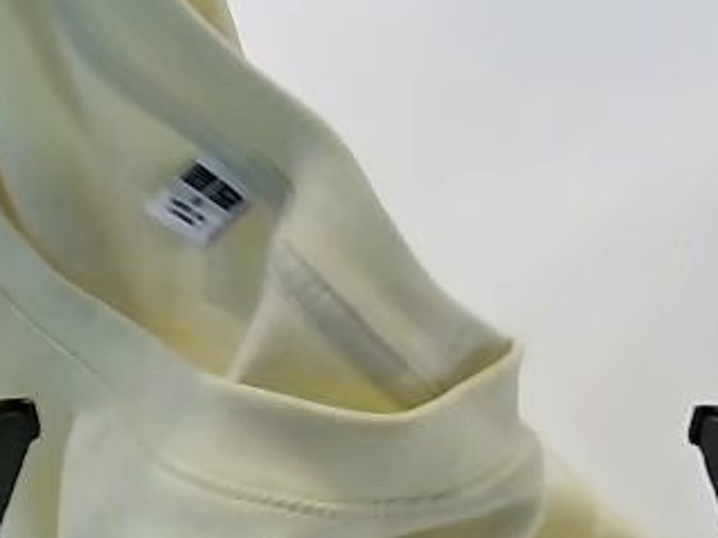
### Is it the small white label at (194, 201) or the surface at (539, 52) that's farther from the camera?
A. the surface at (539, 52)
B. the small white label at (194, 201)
A

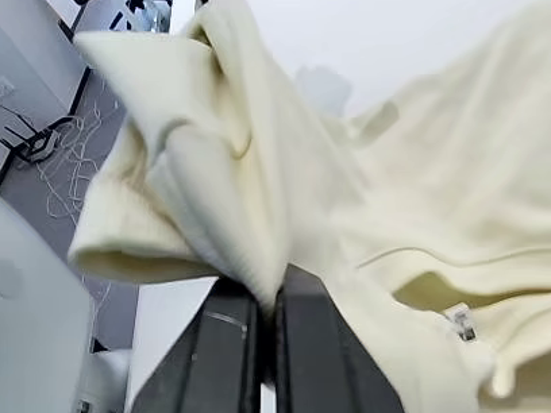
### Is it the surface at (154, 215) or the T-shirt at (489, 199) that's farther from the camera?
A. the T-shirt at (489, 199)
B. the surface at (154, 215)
A

